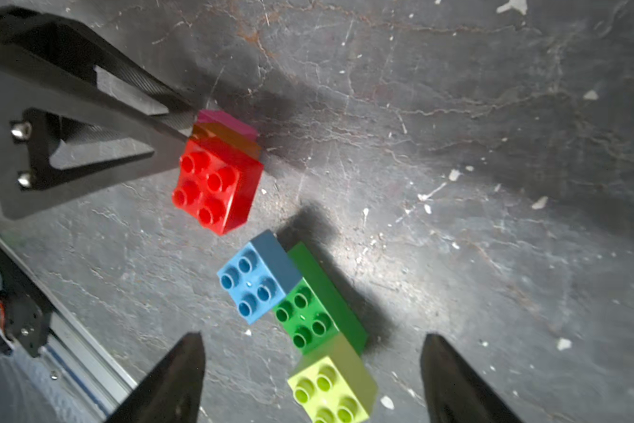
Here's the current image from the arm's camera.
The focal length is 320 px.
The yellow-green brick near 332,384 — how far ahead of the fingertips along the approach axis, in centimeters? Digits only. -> 3.0
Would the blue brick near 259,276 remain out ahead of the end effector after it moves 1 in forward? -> Yes
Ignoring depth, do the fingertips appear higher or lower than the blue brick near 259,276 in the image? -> Lower
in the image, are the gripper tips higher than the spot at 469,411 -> Yes
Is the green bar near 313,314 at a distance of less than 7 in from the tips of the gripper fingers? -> Yes
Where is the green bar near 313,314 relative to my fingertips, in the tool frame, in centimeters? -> left: 0.3, down: 6.0 and forward: 6.2
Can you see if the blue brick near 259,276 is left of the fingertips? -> Yes
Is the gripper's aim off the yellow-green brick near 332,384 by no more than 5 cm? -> No
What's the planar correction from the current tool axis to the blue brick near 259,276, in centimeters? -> left: 3.1 and down: 3.3
